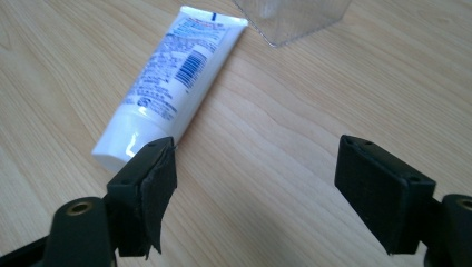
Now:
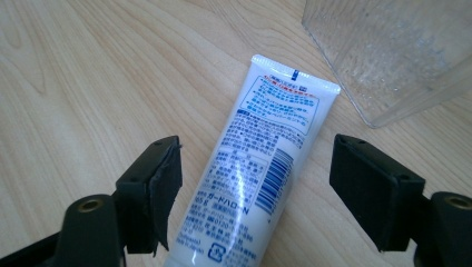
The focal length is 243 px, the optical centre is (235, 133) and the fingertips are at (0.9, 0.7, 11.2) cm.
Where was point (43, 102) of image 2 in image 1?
[10, 54]
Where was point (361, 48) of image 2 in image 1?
out of view
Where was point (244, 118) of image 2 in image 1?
[170, 37]
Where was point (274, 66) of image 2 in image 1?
[197, 12]
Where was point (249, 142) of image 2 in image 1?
[173, 48]
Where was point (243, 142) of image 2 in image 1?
[168, 49]
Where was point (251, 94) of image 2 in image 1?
[177, 26]
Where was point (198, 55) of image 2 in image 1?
[139, 12]
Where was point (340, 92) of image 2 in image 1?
[247, 24]
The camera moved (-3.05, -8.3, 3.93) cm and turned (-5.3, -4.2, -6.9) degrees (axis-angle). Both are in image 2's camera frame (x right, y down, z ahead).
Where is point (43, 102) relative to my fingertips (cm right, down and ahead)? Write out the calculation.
Same point in image 1: (10, 54)
Lens distortion: small
With the camera's turn undone = (10, 54) rotated by (5.3, 4.2, 6.9) degrees = (45, 9)
Disparity in y = 9 - 102 = -93 px
Pixels from centre = 9 - 133 = -124 px
Depth = (focal length × move down - pixels from centre × move ahead) / disparity = (243 × (-8.3) - (-124) × 3.93) / (-93) = (-2016.9 - (-487.32)) / (-93) = -1529.58 / (-93) = 16.4 cm
Right of the camera ≈ -13.1 cm
Down from the camera ≈ -2.1 cm
Offset = (right, down, depth) - fingertips = (-13.1, -2.1, 16.4) - (0.9, 0.7, 11.2) = (-14.0, -2.8, 5.2) cm
Would the fingertips close on that exact spot? no
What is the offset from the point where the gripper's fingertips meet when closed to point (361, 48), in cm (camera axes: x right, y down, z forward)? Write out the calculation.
Same point in image 1: out of view, so can't triangulate
Depth by eye ≈ 13.3 cm
Right of the camera = (x - centre x) × depth / focal length = (361 - 235) × 13.3 / 243 = 6.9 cm
Down from the camera = (y - centre y) × depth / focal length = (48 - 133) × 13.3 / 243 = -4.7 cm
Offset = (right, down, depth) - fingertips = (6.9, -4.7, 13.3) - (0.9, 0.7, 11.2) = (6.0, -5.4, 2.1) cm
Would the fingertips close on that exact spot? no
